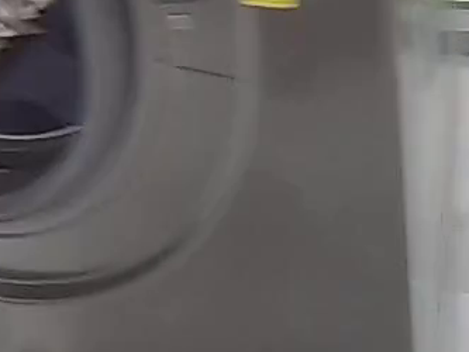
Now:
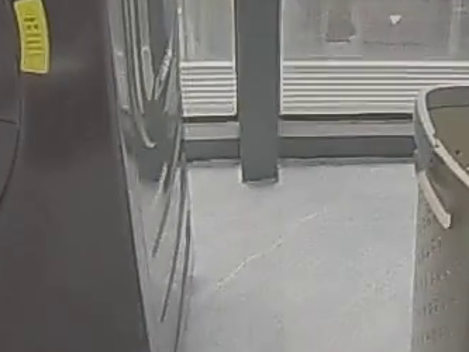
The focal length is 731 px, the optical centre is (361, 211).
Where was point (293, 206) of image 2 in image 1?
out of view
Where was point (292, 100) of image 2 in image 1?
out of view
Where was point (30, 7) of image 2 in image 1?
out of view
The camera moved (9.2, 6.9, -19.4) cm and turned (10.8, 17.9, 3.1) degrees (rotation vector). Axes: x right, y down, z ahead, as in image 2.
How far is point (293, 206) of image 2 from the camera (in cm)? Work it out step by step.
Same point in image 1: out of view, so can't triangulate
Estimated depth ≈ 122.3 cm
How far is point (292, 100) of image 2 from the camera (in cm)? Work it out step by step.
Same point in image 1: out of view, so can't triangulate
Estimated depth ≈ 134.6 cm
